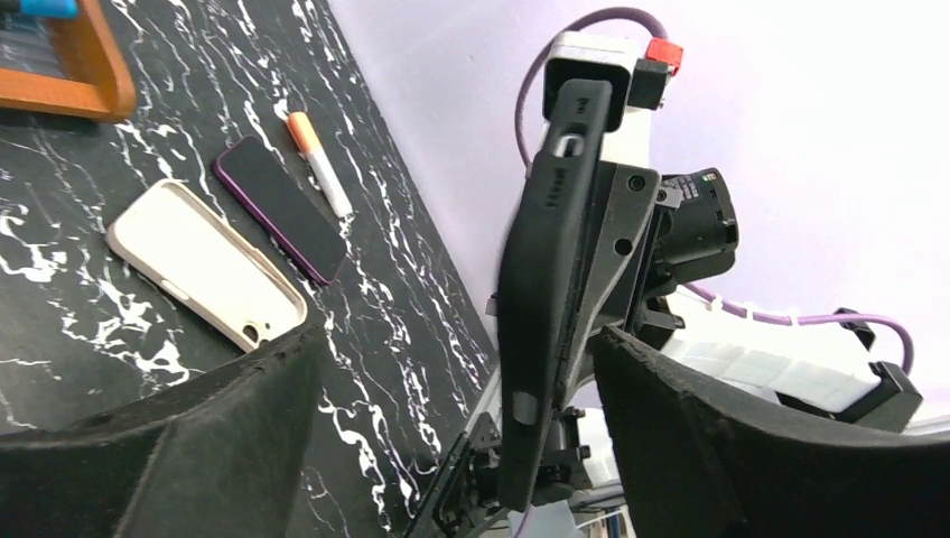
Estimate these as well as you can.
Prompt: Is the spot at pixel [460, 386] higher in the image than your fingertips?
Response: no

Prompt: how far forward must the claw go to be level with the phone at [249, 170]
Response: 26.0 centimetres

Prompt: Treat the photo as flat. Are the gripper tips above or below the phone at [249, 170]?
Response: below

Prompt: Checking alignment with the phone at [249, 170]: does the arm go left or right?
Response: left

